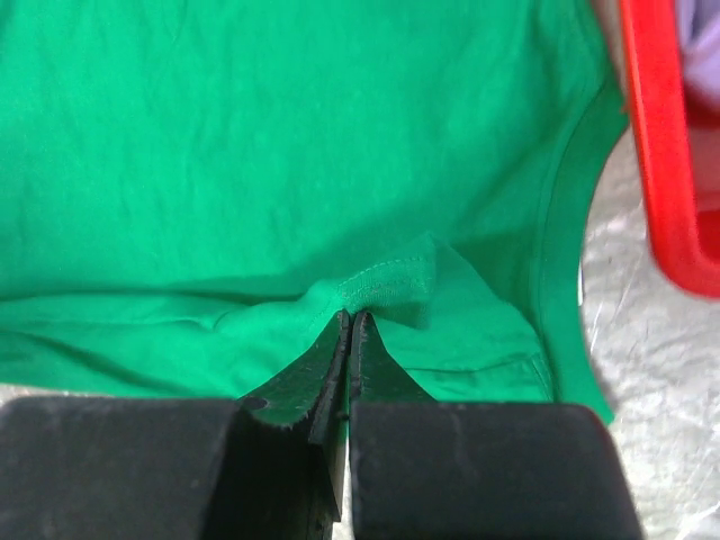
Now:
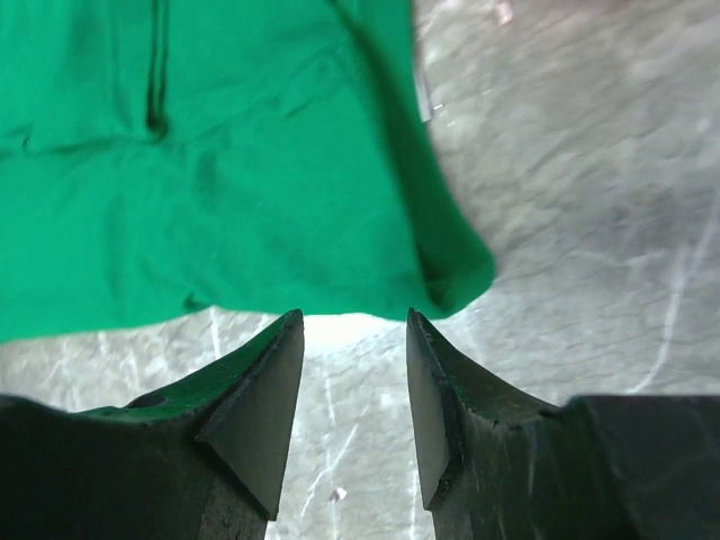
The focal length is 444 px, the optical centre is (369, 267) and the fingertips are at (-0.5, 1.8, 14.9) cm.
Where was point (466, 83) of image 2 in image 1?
[614, 282]
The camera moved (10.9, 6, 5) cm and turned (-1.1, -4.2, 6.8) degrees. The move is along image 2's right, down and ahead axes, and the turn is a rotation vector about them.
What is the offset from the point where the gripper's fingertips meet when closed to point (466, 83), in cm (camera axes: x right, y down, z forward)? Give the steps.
Match in image 1: (614, 282)
Lens distortion: small
With the camera's turn undone = (614, 282) rotated by (1.1, 4.2, -6.8) degrees = (658, 242)
Parallax in x = 658 − 466 = 192 px
Pixels from centre = 658 − 369 = 289 px
Depth = (focal length × move right − pixels from centre × move ahead) / parallax = (444 × 10.9 − 289 × 5) / 192 = (4839.6 − 1445) / 192 = 3394.6 / 192 = 17.7 cm
Right of the camera = (x − centre x) × depth / focal length = (466 − 369) × 17.7 / 444 = 3.9 cm
Down from the camera = (y − centre y) × depth / focal length = (83 − 267) × 17.7 / 444 = -7.3 cm
Offset = (right, down, depth) − fingertips = (3.9, -7.3, 17.7) − (-0.5, 1.8, 14.9) = (4.4, -9.1, 2.8) cm
Would the fingertips close on that exact spot? no
